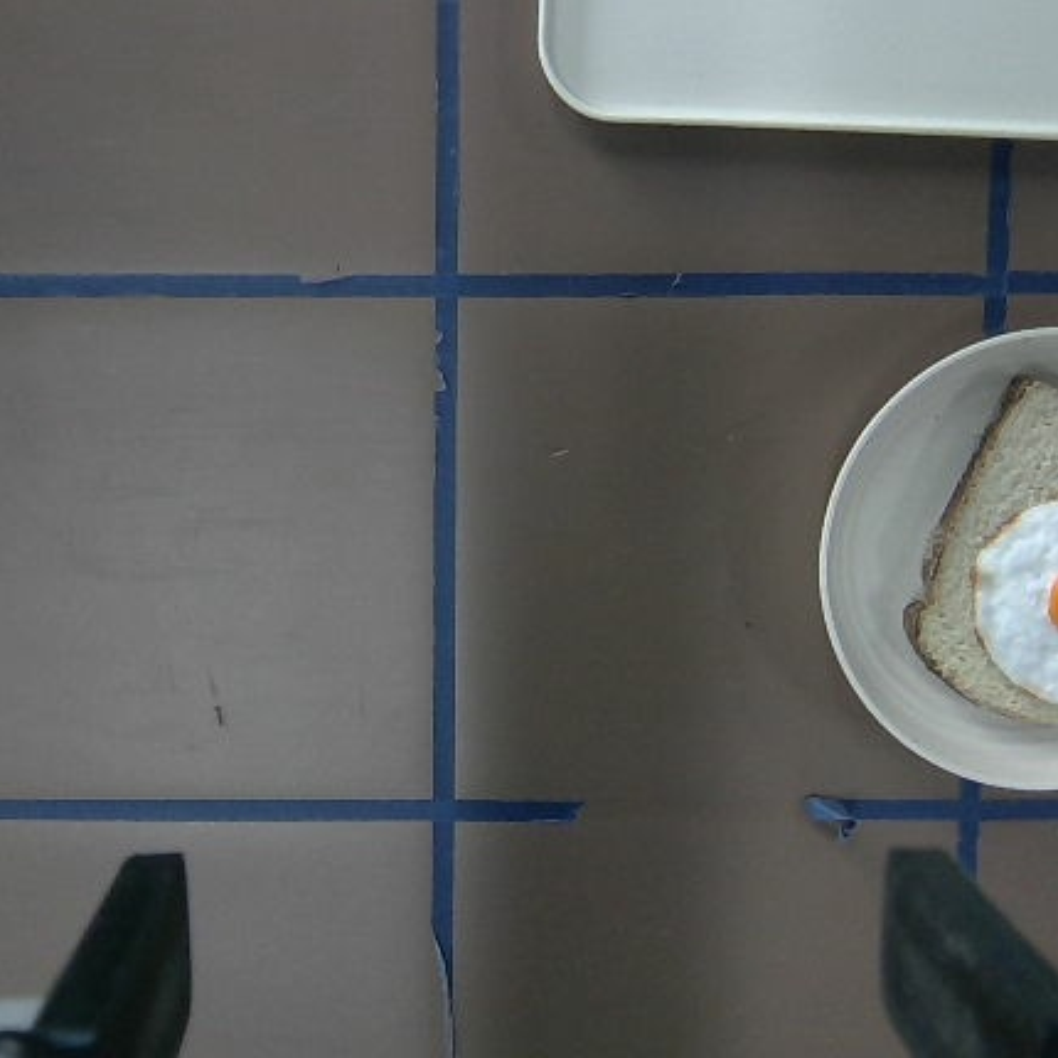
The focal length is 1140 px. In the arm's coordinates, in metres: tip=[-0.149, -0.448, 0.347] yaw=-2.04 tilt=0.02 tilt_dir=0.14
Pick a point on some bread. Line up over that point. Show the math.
Bread: at (1051, 444)
Where the gripper would land: (475, 529)
Error right in the picture ≈ 0.246 m
Error up in the picture ≈ 0.036 m
Picture right, in the arm's axes = (cos(yaw), sin(yaw)) = (cos(-2.04), sin(-2.04)) = (-0.452, -0.892)
Picture up, in the arm's axes = (-sin(yaw), cos(yaw)) = (0.892, -0.452)
Move = error right × picture right + error up × picture up = 0.246 × (-0.452, -0.892) + 0.036 × (0.892, -0.452) = (-0.079, -0.236) m
Goal = tip + move = (-0.149, -0.448) + (-0.079, -0.236) = (-0.228, -0.684) m
Distance to move = √((-0.079)² + (-0.236)²) = 0.249 m
Lined up to begin with (within 0.02 m)? 0.249 ≥ 0.02, so no
